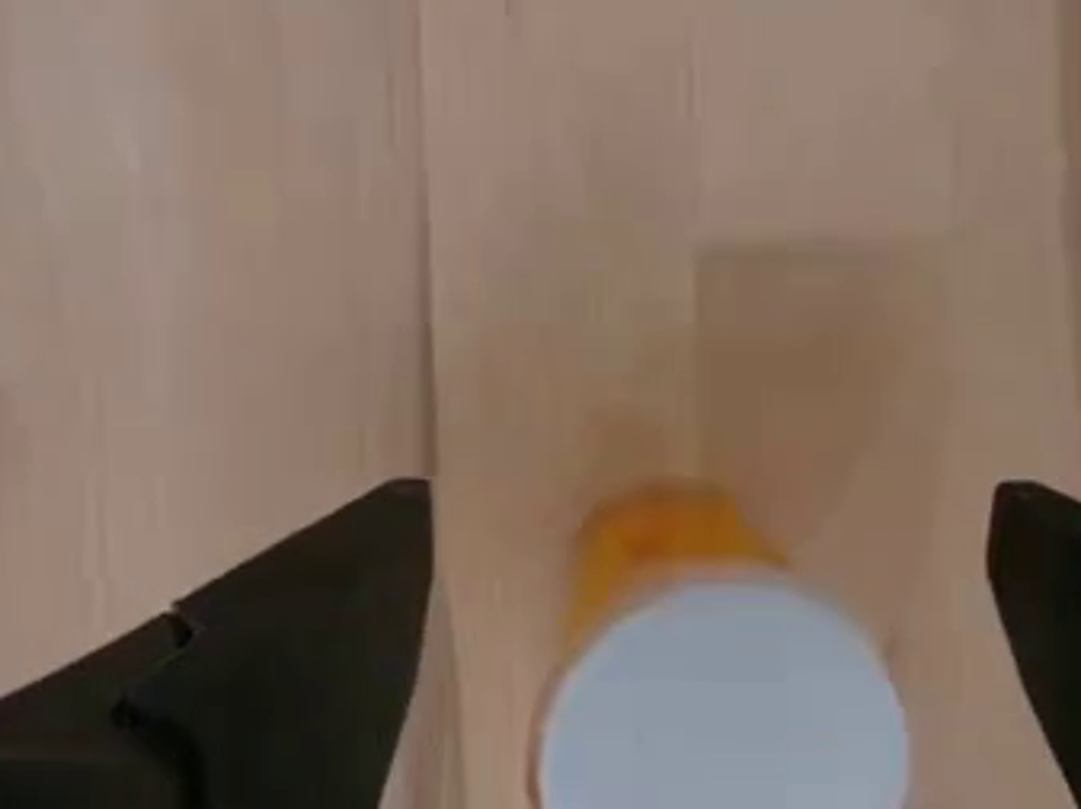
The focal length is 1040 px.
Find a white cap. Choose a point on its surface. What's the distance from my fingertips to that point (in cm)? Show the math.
Where the fingertips would meet: pixel (731, 516), depth: about 10.9 cm
White cap: pixel (721, 730), depth: about 12.2 cm
Ahead = object depth - fingertip depth = 12.2 - 10.9 = 1.3 cm
Right of the fingertips: about 0.0 cm
Down from the fingertips: about 2.7 cm
Distance = sqrt(ahead^2 + right^2 + down^2) = sqrt(1.3^2 + 0.0^2 + 2.7^2) = 3.0 cm
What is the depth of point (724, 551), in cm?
15.1
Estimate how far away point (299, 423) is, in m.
0.18
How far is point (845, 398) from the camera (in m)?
0.19
